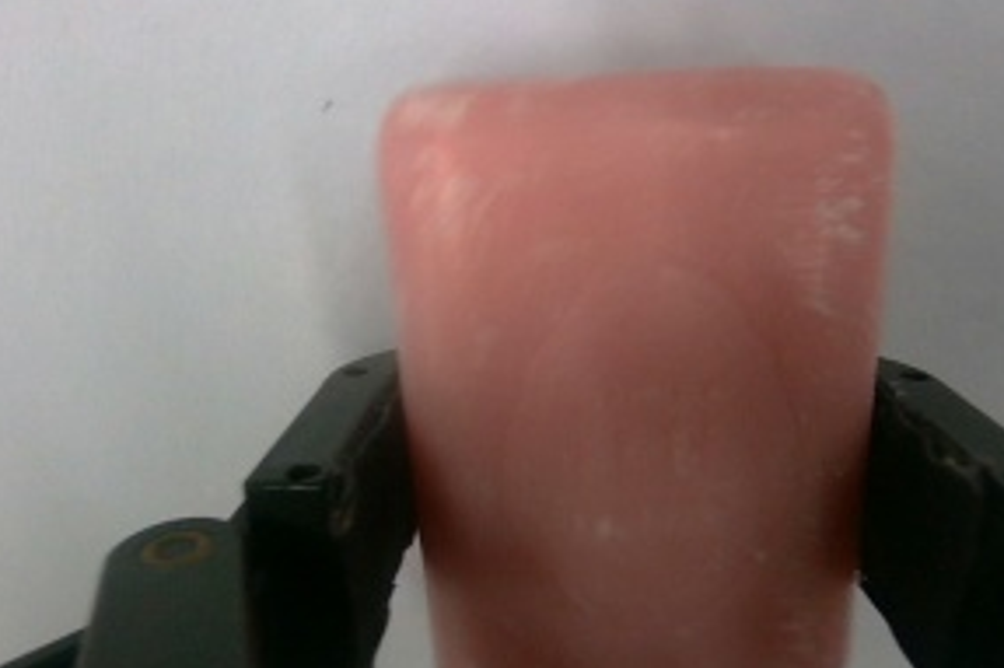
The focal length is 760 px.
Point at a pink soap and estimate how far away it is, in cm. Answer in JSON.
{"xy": [631, 389], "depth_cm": 7.4}
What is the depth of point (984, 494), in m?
0.067
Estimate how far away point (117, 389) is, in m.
0.113
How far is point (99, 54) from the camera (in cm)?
9.8
